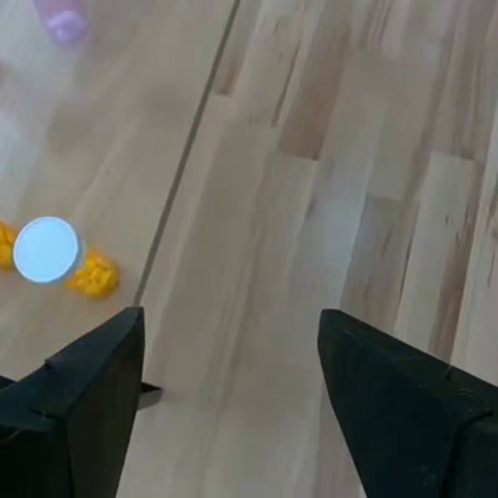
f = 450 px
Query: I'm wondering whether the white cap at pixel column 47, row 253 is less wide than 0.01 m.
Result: No.
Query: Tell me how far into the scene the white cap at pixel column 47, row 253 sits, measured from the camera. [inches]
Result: 6.7
